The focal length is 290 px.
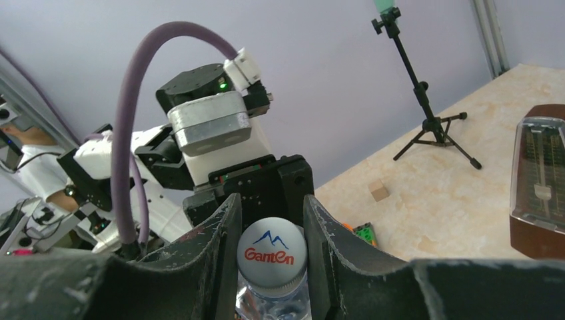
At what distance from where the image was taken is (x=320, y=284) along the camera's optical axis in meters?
0.096

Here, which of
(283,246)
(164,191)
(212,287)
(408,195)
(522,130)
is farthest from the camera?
(408,195)

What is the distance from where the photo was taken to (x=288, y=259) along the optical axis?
0.115 meters

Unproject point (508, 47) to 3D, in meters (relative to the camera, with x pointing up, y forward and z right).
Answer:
(0.286, 0.707, 0.560)

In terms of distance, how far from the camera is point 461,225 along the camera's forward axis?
18.46 inches

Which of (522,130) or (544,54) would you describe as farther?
(544,54)

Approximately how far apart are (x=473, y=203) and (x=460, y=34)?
472mm

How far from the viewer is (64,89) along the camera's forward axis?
0.662 metres

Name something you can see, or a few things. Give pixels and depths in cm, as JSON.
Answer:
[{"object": "white cap", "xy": [272, 253], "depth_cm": 11.6}]

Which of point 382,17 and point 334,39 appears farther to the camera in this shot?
point 334,39

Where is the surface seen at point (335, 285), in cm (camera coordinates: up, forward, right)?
(-3.1, 7.3, 1.3)

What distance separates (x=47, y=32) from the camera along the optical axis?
24.09 inches

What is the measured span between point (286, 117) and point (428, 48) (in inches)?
15.67

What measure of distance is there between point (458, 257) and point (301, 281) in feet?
1.374

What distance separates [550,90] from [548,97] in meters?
0.023

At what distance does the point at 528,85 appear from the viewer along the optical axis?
632 mm

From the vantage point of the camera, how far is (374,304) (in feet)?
0.168

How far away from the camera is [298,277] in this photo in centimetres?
11.4
